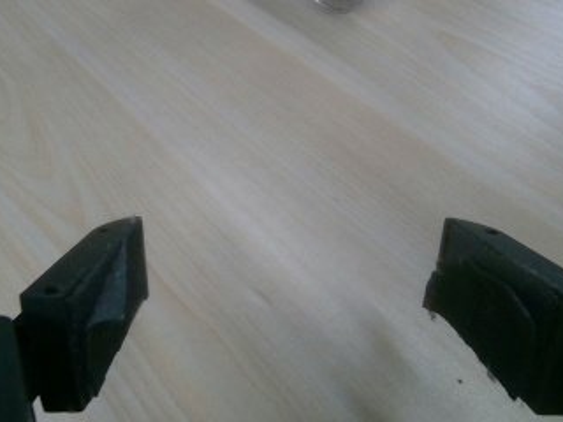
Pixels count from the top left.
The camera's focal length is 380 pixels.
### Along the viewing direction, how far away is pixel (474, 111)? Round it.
0.18 m from the camera.

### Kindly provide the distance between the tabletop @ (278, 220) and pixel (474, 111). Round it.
Straight line: 0.10 m.

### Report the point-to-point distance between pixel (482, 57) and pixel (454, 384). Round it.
Looks like 0.15 m.

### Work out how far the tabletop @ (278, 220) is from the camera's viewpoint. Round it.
It's about 0.15 m away.

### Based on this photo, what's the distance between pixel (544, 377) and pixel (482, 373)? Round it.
Around 0.06 m, point to point.

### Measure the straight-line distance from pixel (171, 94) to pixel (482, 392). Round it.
Roughly 0.17 m.

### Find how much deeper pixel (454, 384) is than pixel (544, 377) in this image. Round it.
It's 0.05 m deeper.

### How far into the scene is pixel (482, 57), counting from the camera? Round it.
It's about 0.19 m away.

